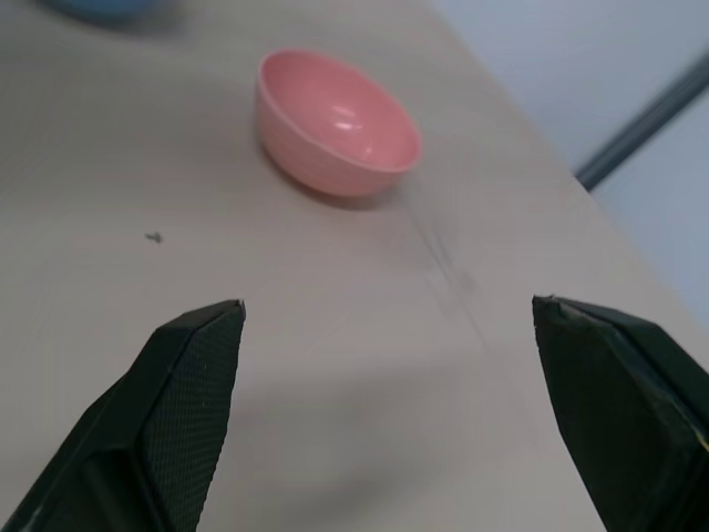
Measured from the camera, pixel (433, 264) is 34.2 centimeters away.
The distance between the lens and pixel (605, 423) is 7.2 centimeters.
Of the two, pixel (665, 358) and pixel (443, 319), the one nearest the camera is pixel (665, 358).
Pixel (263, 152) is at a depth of 31.1 centimeters.
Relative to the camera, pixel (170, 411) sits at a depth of 6.4 centimeters.
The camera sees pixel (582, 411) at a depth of 7.9 centimeters.
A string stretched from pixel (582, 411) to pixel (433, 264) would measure 26.5 centimeters.
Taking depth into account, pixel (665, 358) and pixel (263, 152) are 28.4 centimeters apart.
